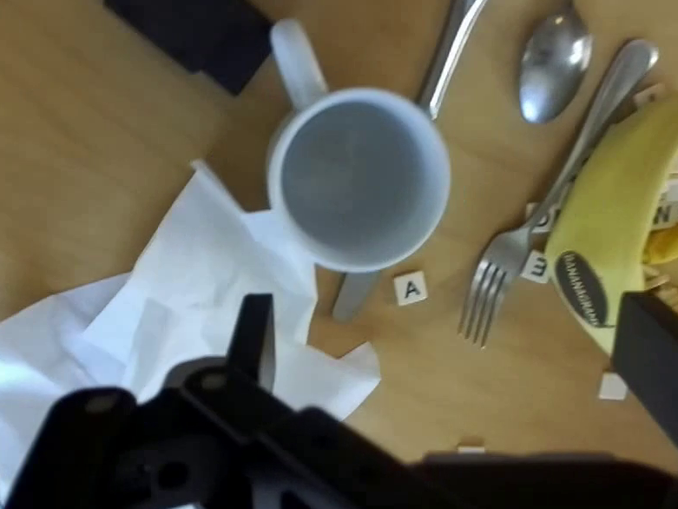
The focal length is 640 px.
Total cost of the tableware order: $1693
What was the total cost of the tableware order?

The total cost of the tableware order was $1693.

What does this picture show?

A robot gripper is over a wooden surface with a white mug, crumpled white paper, cutlery, letter tiles and a yellow banana-shaped pouch.

Depth of the white mug at column 360, row 178 from the viewer? Roughly is fine.

334 millimeters

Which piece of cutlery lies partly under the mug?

A knife lies partly under the mug.

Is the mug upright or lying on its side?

Upright

Tell me how far into the scene the paper towel at column 178, row 313 sits, measured from the camera. Roughly is fine.

375 millimeters

